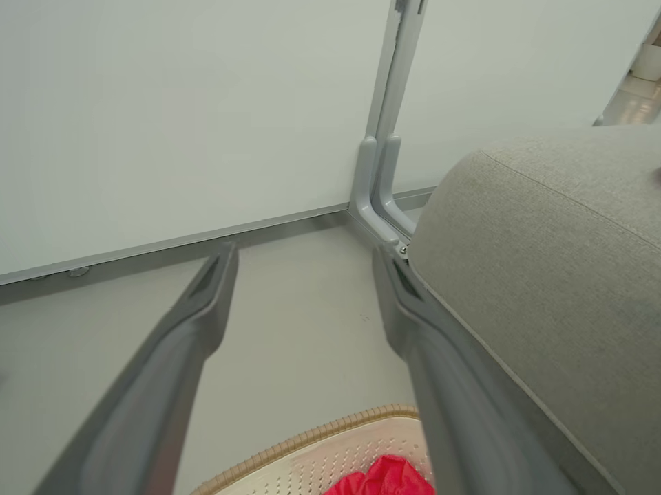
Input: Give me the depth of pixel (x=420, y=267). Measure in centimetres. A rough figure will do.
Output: 55
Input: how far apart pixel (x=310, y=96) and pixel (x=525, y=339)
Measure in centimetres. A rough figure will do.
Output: 48
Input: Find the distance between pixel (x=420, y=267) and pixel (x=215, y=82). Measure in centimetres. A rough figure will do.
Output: 42
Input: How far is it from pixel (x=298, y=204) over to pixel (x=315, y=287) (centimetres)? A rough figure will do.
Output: 18
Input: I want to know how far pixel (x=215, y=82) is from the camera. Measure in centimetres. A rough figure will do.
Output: 48
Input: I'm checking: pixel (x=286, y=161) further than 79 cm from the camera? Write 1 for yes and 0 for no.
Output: 0
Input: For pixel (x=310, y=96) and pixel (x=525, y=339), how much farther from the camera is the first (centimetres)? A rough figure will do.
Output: 16
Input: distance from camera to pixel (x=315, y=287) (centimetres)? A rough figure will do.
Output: 66
